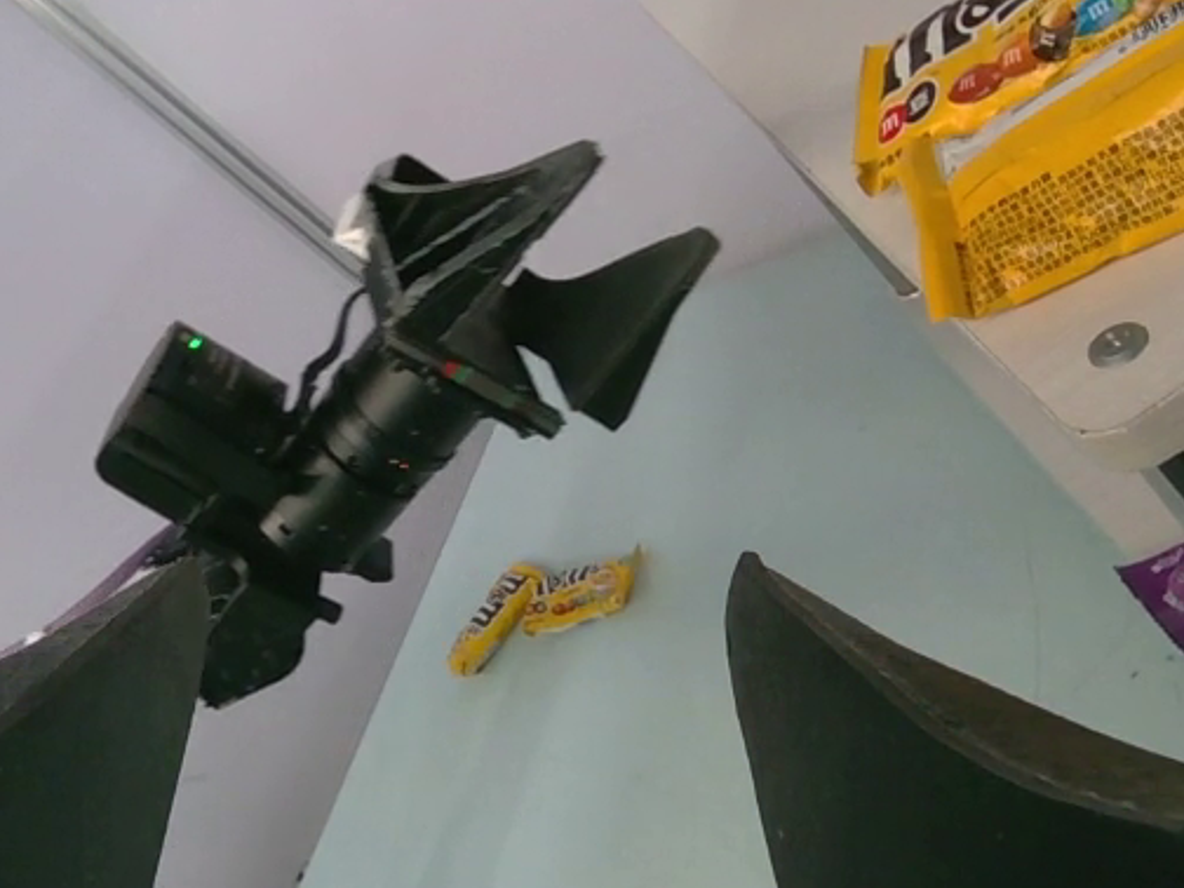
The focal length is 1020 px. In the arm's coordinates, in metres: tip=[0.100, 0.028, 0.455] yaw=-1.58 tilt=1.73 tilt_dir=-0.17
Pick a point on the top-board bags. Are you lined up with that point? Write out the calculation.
Top-board bags: pixel (1159, 85)
Where the gripper would land if lowered vertically: below the image
Offset right in the image ≈ 0.132 m
Offset up in the image ≈ 0.113 m
Image right, in the arm's axes = (cos(yaw), sin(yaw)) = (cos(-1.58), sin(-1.58)) = (-0.009, -1.000)
Image up, in the arm's axes = (-sin(yaw), cos(yaw)) = (1.000, -0.009)
Move = offset right * image right + offset up * image up = 0.132 * (-0.009, -1.000) + 0.113 * (1.000, -0.009) = (0.112, -0.133) m
Target = tip + move = (0.100, 0.028) + (0.112, -0.133) = (0.212, -0.105) m
Length of the move = sqrt(0.112^2 + (-0.133)^2) = 0.174 m
Lined up (within 0.02 m)? 0.174 >= 0.02, so no
